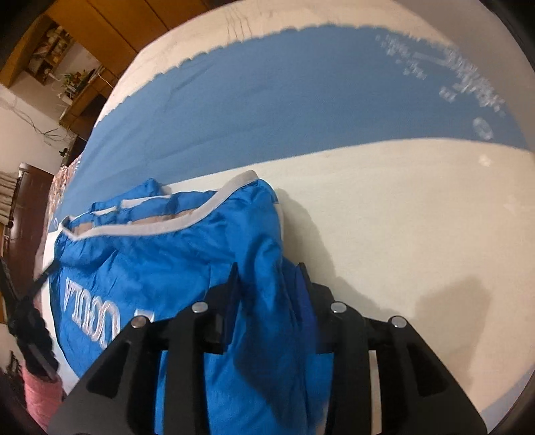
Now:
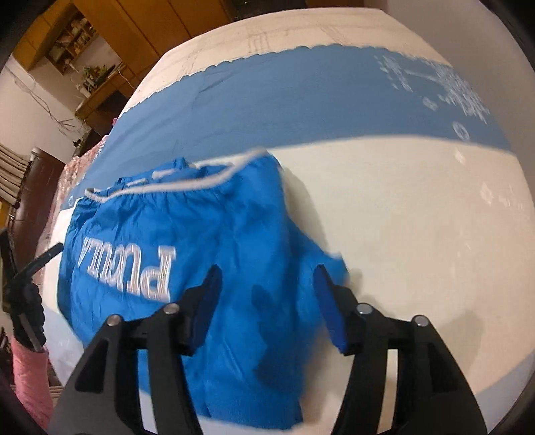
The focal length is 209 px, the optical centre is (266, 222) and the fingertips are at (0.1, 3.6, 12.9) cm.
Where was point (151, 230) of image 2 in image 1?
[126, 283]
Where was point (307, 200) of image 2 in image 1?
[306, 225]
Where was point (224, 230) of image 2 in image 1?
[205, 284]
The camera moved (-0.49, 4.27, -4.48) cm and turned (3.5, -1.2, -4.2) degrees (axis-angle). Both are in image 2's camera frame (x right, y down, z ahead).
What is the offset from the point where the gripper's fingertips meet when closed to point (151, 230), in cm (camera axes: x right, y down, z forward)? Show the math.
In image 1: (126, 283)
Lens distortion: too large to triangulate
Depth ≈ 20.9 cm
Right of the camera ≈ -12.8 cm
Down from the camera ≈ 0.9 cm
Offset = (right, down, depth) − fingertips = (-12.8, 0.9, 20.9) − (0.1, 3.6, 12.9) = (-12.9, -2.7, 8.0) cm
Between the fingers? no
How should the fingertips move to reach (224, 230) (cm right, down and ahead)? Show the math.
In image 1: (205, 284)
Lens distortion: small
Without the rotation = (205, 284) rotated by (-3.5, 1.2, 4.2) degrees = (204, 293)
Disparity in y = 293 − 230 = 63 px
Pixels from centre = 293 − 222 = 71 px
Depth = (focal length × move down − pixels from centre × move ahead) ÷ disparity = (209 × 4.27 − 71 × (-4.48)) ÷ 63 = (892.43 − (-318.08)) ÷ 63 = 1210.51 ÷ 63 = 19.2 cm
Right of the camera = (x − centre x) × depth ÷ focal length = (224 − 266) × 19.2 ÷ 209 = -3.9 cm
Down from the camera = (y − centre y) × depth ÷ focal length = (230 − 222) × 19.2 ÷ 209 = 0.7 cm
Offset = (right, down, depth) − fingertips = (-3.9, 0.7, 19.2) − (0.1, 3.6, 12.9) = (-4.0, -2.9, 6.3) cm
Between the fingers? no
